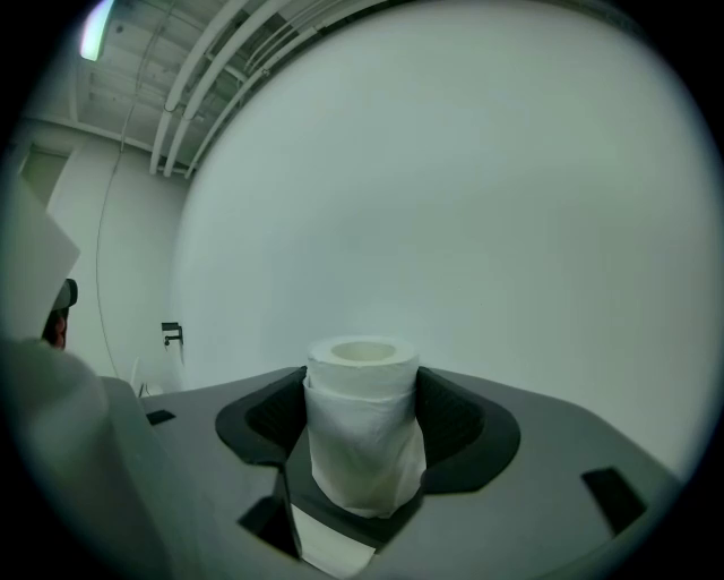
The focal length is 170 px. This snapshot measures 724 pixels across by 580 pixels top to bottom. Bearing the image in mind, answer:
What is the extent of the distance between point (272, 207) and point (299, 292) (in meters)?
0.16

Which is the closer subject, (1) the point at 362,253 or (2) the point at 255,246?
(1) the point at 362,253

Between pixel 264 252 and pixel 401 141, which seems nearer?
pixel 401 141

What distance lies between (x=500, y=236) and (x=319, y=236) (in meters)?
0.17

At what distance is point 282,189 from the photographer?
0.23 meters

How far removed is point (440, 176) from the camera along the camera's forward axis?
12.7cm

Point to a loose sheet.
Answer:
(329,549)

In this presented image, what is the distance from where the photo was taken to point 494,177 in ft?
0.35

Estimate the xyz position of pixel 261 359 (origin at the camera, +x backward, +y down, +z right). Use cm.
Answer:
(-22.1, 10.7, -14.8)

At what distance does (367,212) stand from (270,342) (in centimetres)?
20.5

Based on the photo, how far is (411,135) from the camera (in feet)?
0.47

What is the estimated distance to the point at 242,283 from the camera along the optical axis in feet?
0.86

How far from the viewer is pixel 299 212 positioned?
20.6cm

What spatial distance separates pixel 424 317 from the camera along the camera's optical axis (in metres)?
0.13

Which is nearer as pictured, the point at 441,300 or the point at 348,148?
the point at 441,300

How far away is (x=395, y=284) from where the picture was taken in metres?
0.14

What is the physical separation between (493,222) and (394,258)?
8.5 centimetres

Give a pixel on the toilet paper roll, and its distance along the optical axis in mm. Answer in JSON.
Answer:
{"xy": [362, 443], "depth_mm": 74}

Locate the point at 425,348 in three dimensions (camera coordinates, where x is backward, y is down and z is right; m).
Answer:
(-0.124, 0.047, 0.050)
